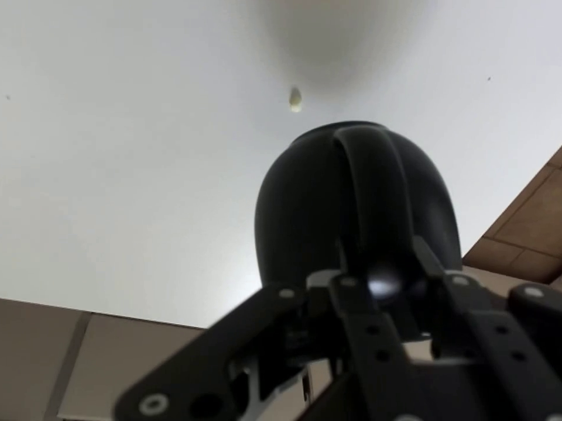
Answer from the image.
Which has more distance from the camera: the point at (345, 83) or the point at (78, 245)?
the point at (78, 245)
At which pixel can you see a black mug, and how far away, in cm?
(298, 204), 16.9 cm
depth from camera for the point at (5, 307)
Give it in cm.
roughly 68.0 cm
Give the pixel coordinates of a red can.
I can't find the red can in this picture.
